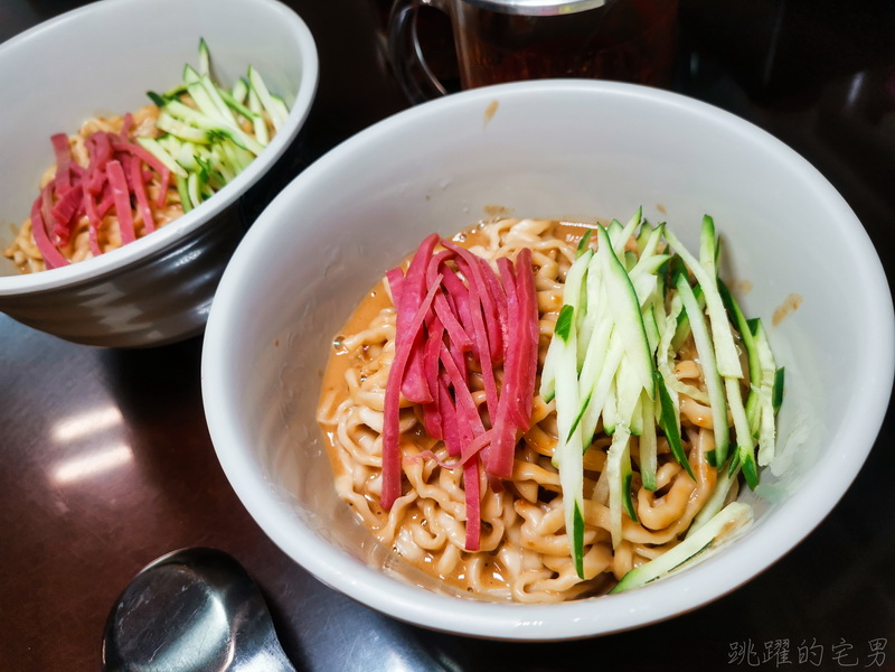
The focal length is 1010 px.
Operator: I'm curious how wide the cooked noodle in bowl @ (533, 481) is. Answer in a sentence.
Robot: I'd estimate 10.2 centimetres.
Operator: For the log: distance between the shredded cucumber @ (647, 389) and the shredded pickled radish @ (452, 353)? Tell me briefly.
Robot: Looks like 5.2 centimetres.
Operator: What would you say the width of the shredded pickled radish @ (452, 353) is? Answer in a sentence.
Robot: I'd estimate 3.8 centimetres.
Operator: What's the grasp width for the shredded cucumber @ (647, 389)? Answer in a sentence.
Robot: I'd estimate 6.1 centimetres.
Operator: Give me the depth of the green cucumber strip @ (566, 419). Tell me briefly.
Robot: About 25.1 centimetres from the camera.
